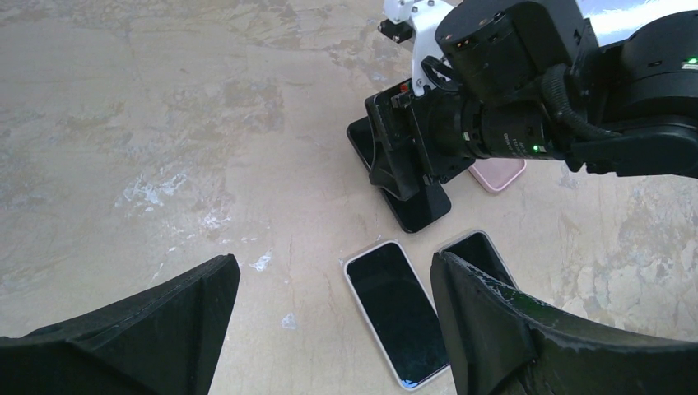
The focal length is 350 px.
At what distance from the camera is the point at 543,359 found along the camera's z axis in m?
0.07

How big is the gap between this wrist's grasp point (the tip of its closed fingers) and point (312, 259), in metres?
0.26

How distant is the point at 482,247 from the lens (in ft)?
1.40

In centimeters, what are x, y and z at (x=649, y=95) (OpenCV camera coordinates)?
(15.0, -5.3, 17.8)

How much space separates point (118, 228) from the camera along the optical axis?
374 millimetres

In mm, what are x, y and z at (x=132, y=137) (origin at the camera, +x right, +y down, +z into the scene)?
(-258, -73, 408)

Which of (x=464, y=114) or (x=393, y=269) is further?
(x=393, y=269)

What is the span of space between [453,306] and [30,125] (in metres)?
0.50

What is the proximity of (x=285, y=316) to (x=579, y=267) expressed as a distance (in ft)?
1.23

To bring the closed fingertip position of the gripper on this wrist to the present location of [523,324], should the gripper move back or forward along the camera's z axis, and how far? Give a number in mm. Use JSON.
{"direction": "back", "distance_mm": 74}

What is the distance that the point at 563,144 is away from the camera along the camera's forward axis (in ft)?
0.73

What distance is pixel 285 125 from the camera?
0.45 m

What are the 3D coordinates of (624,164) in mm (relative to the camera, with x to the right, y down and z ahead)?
(149, -20, 193)

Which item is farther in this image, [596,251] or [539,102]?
[596,251]

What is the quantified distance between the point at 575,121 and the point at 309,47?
1.278 feet

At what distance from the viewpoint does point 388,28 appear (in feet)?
0.97

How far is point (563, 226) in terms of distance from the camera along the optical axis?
470 millimetres

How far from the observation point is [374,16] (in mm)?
532

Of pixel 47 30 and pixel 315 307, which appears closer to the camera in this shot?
pixel 315 307

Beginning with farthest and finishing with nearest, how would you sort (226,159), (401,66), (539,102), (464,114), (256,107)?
(401,66)
(256,107)
(226,159)
(464,114)
(539,102)

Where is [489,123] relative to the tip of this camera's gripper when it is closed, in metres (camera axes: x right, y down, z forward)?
(0.106, -0.081, 0.108)

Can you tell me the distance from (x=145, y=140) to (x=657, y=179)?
0.71 metres

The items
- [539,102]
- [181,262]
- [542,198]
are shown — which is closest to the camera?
[539,102]

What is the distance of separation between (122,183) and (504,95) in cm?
39.4

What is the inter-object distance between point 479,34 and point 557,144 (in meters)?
0.09

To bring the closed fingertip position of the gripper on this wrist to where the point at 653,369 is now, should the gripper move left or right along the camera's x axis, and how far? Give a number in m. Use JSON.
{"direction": "right", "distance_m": 0.047}

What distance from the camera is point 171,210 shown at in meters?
0.39
